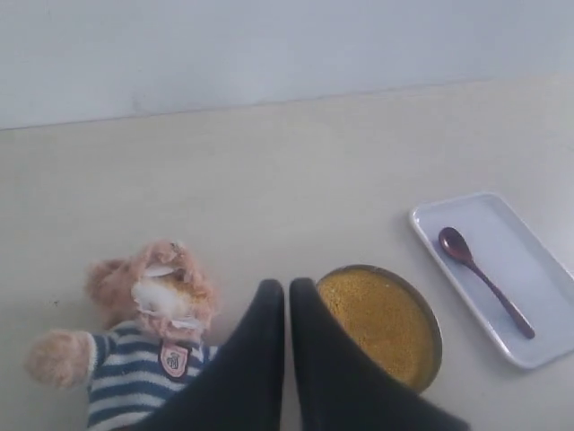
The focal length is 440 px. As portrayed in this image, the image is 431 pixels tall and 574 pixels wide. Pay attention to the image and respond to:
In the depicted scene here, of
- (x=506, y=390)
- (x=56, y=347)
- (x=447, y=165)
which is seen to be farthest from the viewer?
(x=447, y=165)

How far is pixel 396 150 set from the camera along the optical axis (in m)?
0.78

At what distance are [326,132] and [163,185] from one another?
30.4cm

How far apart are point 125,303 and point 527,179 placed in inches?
27.79

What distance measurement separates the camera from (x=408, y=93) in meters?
0.91

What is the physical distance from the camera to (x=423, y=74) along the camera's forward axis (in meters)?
0.89

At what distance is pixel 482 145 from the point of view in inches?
33.03

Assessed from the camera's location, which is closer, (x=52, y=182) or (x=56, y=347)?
(x=56, y=347)

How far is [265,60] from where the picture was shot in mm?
719

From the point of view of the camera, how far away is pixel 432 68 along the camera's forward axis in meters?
0.88

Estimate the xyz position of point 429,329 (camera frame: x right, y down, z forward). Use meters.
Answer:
(0.157, 0.146, 0.485)

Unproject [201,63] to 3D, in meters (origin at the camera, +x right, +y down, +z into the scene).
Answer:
(-0.129, -0.203, 0.681)

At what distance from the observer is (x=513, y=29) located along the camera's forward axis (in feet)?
2.86

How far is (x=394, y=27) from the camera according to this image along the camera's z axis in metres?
0.76

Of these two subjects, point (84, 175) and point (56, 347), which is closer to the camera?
point (56, 347)

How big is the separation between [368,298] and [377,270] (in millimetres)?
34

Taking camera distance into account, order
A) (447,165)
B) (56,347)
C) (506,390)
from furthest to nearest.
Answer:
(447,165) → (506,390) → (56,347)

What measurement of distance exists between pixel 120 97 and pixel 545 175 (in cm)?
74.7

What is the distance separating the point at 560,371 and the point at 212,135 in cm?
58.1

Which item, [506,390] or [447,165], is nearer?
[506,390]

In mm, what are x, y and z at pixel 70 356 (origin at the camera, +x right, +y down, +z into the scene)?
(-169, 127, 351)

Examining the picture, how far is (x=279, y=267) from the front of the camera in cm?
57.6

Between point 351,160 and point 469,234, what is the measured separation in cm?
21.7
